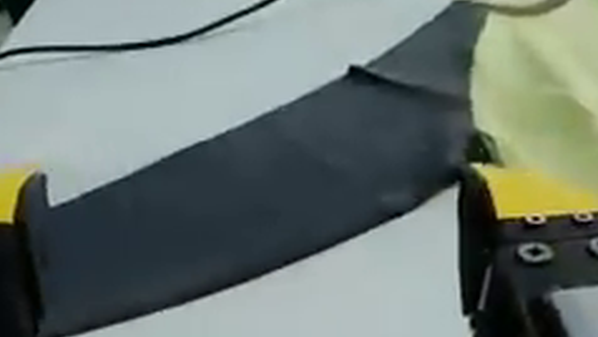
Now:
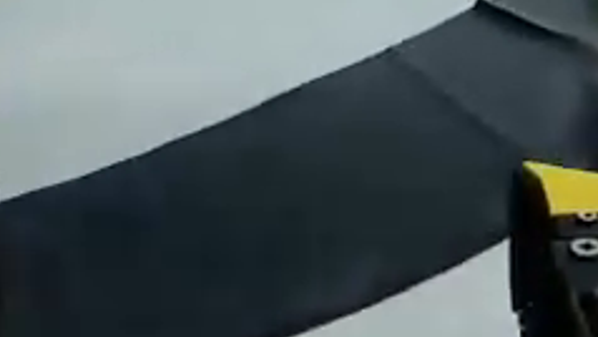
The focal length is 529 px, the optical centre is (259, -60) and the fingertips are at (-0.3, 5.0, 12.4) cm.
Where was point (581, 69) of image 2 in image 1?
[430, 115]
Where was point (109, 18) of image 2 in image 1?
[57, 109]
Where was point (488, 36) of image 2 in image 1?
[354, 97]
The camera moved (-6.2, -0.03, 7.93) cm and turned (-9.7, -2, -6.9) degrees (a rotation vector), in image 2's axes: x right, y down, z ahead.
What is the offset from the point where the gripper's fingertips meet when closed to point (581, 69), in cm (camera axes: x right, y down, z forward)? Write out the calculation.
In image 1: (430, 115)
Lens distortion: too large to triangulate
Depth ≈ 23.1 cm
Right of the camera ≈ 16.6 cm
Down from the camera ≈ 6.6 cm
From the fingertips = (right, down, depth) − fingertips = (16.6, 6.6, 23.1) − (-0.3, 5.0, 12.4) = (16.9, 1.6, 10.7) cm
Between the fingers? no
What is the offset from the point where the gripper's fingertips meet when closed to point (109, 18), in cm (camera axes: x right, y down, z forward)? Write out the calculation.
In image 1: (57, 109)
Lens distortion: too large to triangulate
Depth ≈ 32.7 cm
Right of the camera ≈ -9.6 cm
Down from the camera ≈ 5.0 cm
From the fingertips = (right, down, depth) − fingertips = (-9.6, 5.0, 32.7) − (-0.3, 5.0, 12.4) = (-9.3, 0.0, 20.3) cm
Between the fingers? no
